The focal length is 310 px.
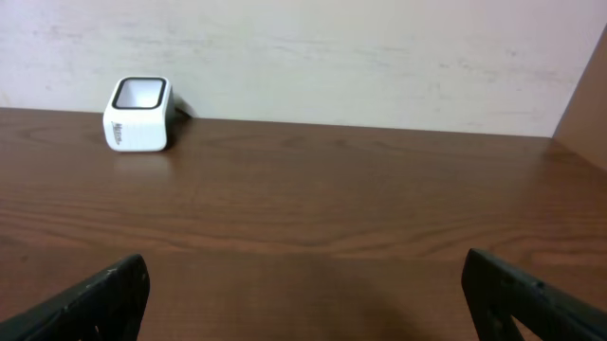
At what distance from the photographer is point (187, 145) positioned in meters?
0.50

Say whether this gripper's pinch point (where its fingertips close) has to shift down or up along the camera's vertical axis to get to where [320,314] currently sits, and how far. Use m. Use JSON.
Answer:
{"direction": "down", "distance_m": 0.088}

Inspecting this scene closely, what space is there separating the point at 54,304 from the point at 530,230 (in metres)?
0.45

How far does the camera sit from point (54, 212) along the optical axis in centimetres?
34.7

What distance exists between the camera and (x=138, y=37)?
20.94 inches

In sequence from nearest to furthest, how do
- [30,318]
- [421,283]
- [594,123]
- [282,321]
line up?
[30,318], [282,321], [421,283], [594,123]

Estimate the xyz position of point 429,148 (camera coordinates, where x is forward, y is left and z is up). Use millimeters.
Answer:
(554, -231, 38)

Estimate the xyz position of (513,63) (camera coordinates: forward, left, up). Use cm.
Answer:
(56.0, -39.1, 19.4)

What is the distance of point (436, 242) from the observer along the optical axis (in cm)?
34.3

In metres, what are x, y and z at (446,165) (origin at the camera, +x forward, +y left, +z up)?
(0.501, -0.238, 0.006)

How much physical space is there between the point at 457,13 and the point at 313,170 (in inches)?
14.45

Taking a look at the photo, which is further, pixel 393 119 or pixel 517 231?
pixel 393 119

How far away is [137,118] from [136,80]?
0.10 meters

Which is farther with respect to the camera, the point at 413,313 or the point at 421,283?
the point at 421,283

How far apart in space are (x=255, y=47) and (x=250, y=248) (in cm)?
37.3

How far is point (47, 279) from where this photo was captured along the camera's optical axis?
0.27 metres

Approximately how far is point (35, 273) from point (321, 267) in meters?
0.26

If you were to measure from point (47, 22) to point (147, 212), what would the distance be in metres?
0.42

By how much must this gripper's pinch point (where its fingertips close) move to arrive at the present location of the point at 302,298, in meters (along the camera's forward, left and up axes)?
(0.175, -0.001, -0.079)

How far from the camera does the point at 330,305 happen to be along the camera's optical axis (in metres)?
0.27

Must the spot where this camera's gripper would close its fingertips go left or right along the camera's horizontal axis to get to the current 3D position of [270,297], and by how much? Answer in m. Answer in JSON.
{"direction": "left", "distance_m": 0.026}

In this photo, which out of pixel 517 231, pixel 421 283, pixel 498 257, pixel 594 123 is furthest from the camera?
pixel 594 123

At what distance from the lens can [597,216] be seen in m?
0.41

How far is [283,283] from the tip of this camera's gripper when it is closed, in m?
0.20

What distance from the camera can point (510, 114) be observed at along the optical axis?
0.61 m

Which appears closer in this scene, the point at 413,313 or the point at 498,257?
the point at 413,313

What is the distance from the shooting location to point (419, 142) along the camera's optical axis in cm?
57.1
